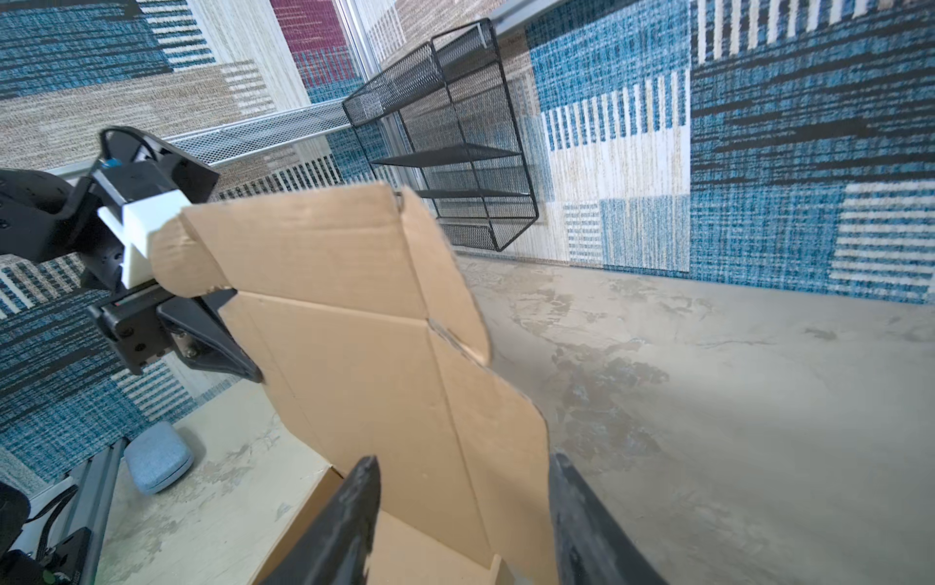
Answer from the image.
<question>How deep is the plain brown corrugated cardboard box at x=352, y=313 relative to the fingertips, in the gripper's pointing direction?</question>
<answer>2.4 in</answer>
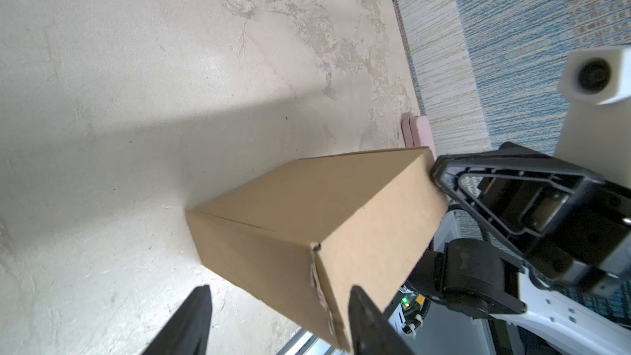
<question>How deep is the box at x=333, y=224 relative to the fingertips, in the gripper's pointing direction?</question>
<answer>1.2 in</answer>
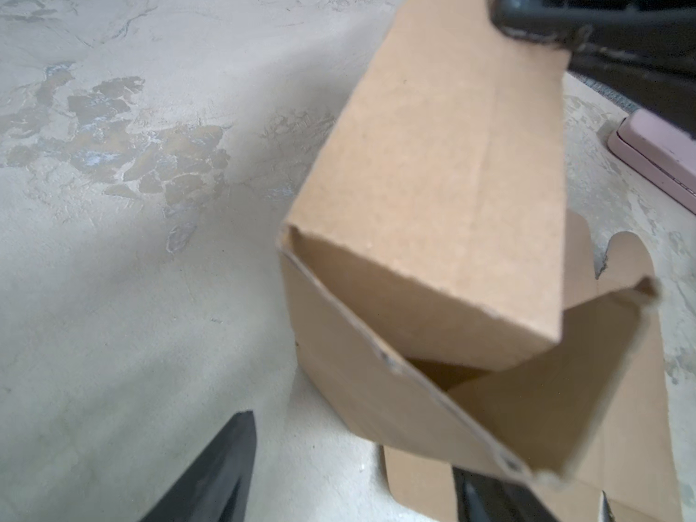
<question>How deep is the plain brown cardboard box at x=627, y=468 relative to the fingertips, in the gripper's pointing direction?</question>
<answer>2.2 in</answer>
